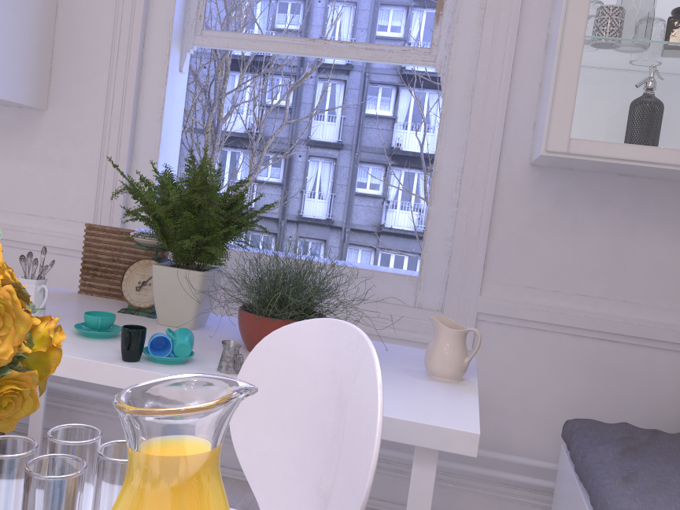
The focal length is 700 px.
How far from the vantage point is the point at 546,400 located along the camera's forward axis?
2.37 metres

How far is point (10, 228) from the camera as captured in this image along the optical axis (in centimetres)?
267

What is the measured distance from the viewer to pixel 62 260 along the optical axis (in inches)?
105

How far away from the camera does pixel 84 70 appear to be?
2600mm

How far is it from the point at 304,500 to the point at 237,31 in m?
1.95

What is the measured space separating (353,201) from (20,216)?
343 centimetres

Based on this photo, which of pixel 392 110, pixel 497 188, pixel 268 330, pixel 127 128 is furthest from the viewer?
pixel 392 110

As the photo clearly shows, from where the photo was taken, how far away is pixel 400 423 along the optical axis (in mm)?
1429

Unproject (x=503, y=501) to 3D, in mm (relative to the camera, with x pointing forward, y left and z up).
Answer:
(2403, -555, -839)

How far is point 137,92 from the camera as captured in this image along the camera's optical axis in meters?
2.59

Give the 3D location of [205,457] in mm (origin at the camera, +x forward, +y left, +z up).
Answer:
(527, 102, -153)

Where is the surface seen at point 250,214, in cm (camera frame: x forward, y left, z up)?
(213, 27, 12)

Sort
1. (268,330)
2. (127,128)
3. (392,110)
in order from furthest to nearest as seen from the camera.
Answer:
(392,110) → (127,128) → (268,330)

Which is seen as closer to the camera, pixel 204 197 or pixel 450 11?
pixel 204 197

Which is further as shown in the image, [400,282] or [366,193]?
[366,193]

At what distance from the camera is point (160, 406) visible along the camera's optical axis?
56 centimetres

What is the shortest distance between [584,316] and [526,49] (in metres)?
0.90

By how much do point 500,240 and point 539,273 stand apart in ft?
0.55

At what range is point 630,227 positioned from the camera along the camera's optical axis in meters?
2.28

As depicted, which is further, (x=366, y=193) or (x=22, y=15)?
(x=366, y=193)

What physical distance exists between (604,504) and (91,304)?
1.54m

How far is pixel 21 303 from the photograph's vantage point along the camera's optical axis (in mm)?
637

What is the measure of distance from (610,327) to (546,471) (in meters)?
0.54
